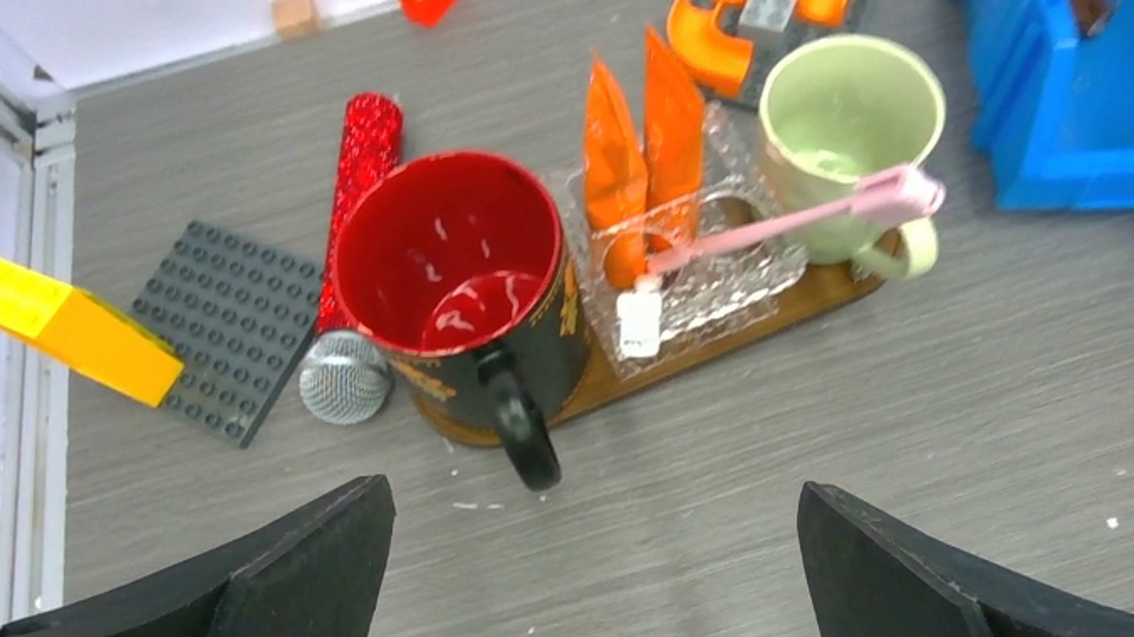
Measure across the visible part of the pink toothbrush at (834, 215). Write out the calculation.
Physical size ≈ 13.2 cm
Edge pixels: (650, 274), (938, 183)
Apparent size = √((938 - 650)² + (274 - 183)²) = 302 px
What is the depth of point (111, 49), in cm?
56.8
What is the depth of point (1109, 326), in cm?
41.7
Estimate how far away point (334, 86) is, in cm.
54.3
